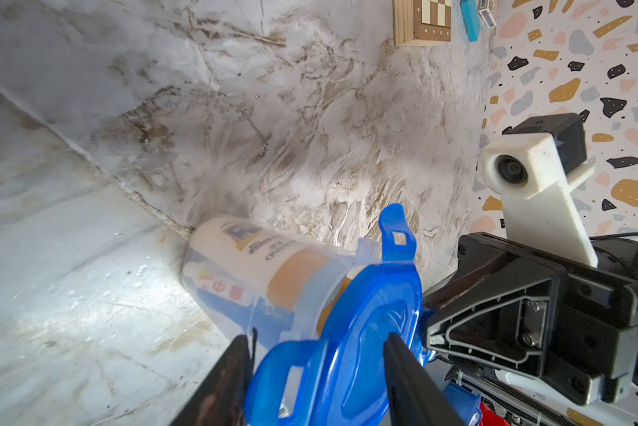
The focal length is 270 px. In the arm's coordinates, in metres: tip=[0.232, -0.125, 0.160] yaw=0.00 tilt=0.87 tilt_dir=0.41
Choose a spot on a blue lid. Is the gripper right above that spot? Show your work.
Blue lid: pixel (343, 390)
Going straight down, the gripper lands at: (321, 347)
Gap right in the picture ≈ 0.009 m
Gap up in the picture ≈ -0.021 m
Picture right, in the arm's axes = (cos(yaw), sin(yaw)) = (cos(0.00), sin(0.00)) = (1.000, 0.000)
Picture up, in the arm's axes = (-sin(yaw), cos(yaw)) = (0.000, 1.000)
Move = gap right × picture right + gap up × picture up = 0.009 × (1.000, 0.000) + (-0.021) × (0.000, 1.000) = (0.009, -0.021) m
New position = tip + move = (0.232, -0.125) + (0.009, -0.021) = (0.241, -0.146) m
Length of the move = √(0.009² + (-0.021)²) = 0.023 m
Lined up (within 0.02 m)? 0.023 ≥ 0.02, so no
